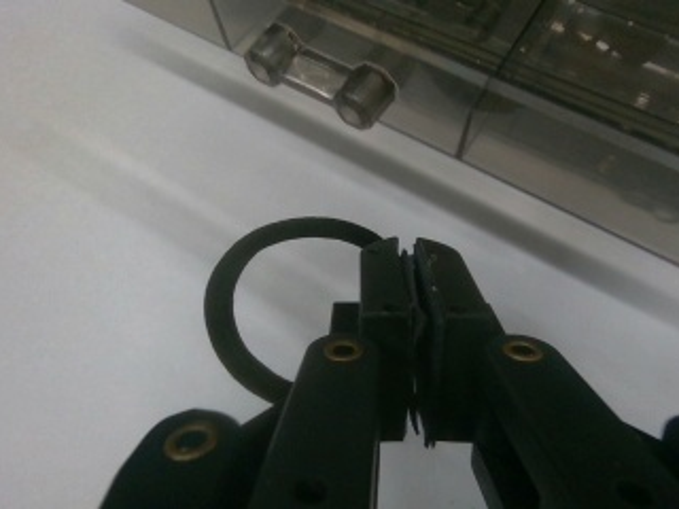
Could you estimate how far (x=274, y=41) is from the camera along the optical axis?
4.19 inches

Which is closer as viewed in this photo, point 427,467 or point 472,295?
point 472,295

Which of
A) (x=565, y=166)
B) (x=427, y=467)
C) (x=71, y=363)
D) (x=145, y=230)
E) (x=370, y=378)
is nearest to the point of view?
(x=370, y=378)

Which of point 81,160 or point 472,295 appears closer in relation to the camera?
point 472,295

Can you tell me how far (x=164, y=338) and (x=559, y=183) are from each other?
0.140m

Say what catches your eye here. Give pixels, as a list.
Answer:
- thin black ring (228, 278)

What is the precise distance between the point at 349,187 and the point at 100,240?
102 millimetres

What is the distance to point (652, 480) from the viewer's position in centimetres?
4.7

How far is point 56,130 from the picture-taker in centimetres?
21.2

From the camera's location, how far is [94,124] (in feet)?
0.697

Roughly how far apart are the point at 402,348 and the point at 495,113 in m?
0.050

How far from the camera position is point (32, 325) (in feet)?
0.571

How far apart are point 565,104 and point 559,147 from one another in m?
0.010

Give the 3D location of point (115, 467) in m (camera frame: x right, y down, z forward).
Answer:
(-0.073, 0.070, 0.153)

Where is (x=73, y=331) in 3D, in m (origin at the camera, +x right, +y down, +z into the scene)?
(-0.097, 0.028, 0.172)

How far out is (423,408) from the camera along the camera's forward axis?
84 mm

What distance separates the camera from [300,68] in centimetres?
10.7

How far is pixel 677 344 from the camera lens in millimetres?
158
